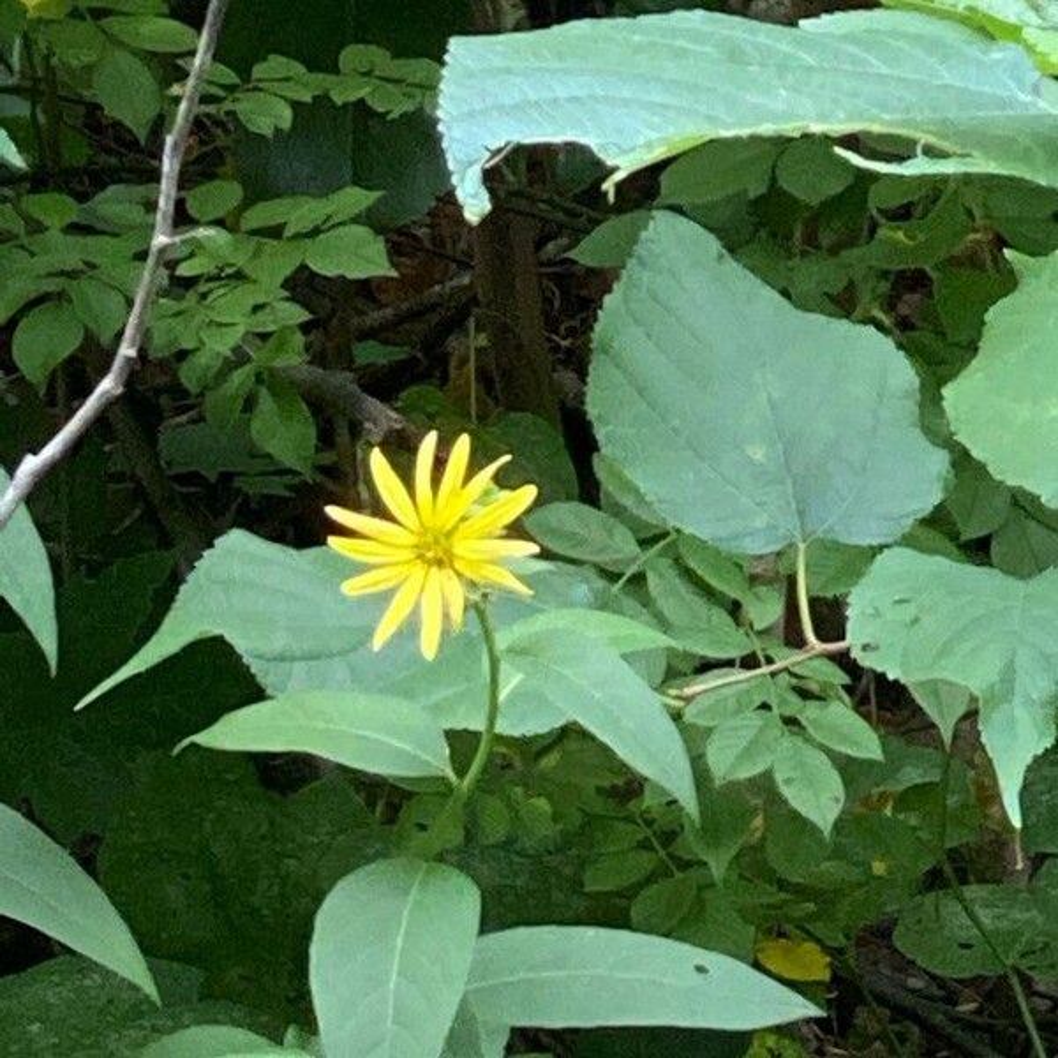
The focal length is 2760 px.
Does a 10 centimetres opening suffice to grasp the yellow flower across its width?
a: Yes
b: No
a
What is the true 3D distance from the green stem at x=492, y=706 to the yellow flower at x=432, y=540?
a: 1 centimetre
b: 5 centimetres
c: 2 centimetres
b
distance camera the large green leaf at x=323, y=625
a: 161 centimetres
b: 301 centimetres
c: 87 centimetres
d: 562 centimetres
c
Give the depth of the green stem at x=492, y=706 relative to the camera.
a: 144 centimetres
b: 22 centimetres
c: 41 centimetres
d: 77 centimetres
d
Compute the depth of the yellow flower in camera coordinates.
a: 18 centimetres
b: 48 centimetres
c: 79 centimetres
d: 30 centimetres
c
